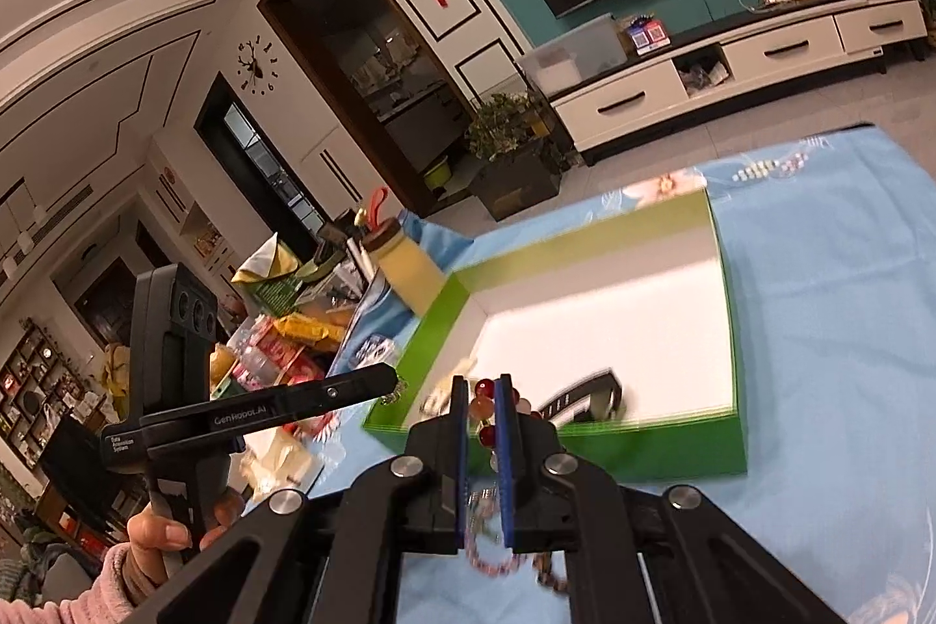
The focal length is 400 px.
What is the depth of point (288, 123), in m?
2.678
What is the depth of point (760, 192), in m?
0.336
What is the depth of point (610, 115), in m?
1.625
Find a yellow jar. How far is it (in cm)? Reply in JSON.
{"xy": [409, 271], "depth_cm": 53.6}
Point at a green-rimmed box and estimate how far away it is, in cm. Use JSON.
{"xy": [629, 294], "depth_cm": 34.9}
